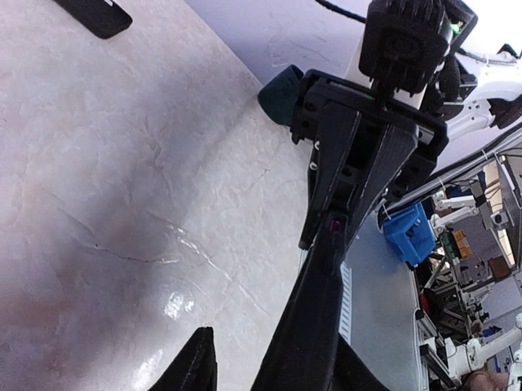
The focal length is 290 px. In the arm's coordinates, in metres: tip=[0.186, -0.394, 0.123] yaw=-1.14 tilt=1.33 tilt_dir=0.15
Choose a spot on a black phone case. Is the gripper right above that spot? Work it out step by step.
Black phone case: at (106, 19)
Spot straight below the gripper: (132, 360)
Error right in the image ≈ -0.164 m
Error up in the image ≈ 0.311 m
Image right, in the arm's axes = (cos(yaw), sin(yaw)) = (cos(-1.14), sin(-1.14)) = (0.418, -0.909)
Image up, in the arm's axes = (-sin(yaw), cos(yaw)) = (0.909, 0.418)
Move = error right × image right + error up × image up = -0.164 × (0.418, -0.909) + 0.311 × (0.909, 0.418) = (0.214, 0.279) m
New position = tip + move = (0.186, -0.394) + (0.214, 0.279) = (0.400, -0.115) m
Distance to move = √(0.214² + 0.279²) = 0.352 m
Lined up (within 0.02 m)? 0.352 ≥ 0.02, so no
